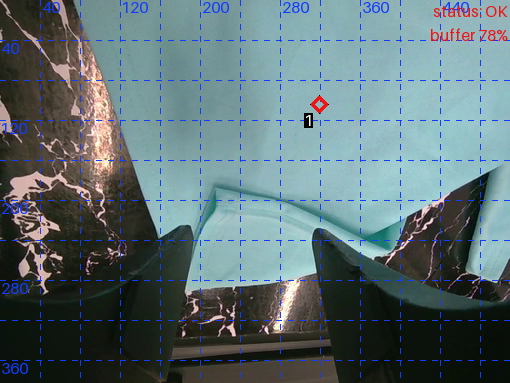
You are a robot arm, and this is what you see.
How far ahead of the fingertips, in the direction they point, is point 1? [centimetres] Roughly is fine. Approx. 9 centimeters
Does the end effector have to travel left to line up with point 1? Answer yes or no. No
